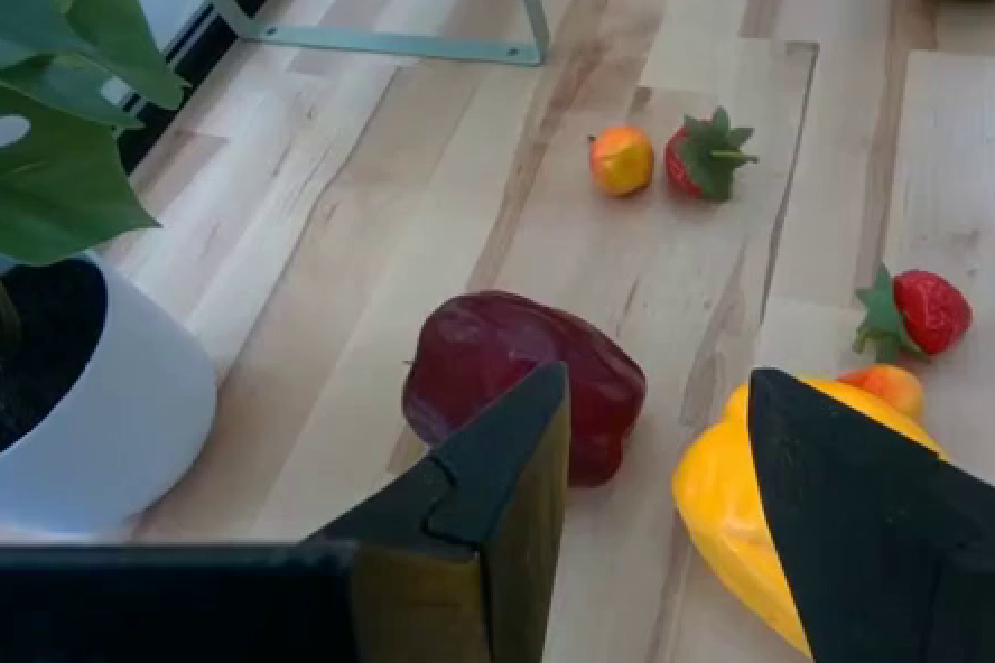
If an object sitting exactly at the photo's centre swapped places with the potted plant at pixel <41, 381>, which way would that object move, left or right?
Answer: Left
Which way would a fan aimed from the potted plant at pixel <41, 381> at the pepper at pixel <489, 337> push the air, right or left as seen by the camera?
Answer: Right
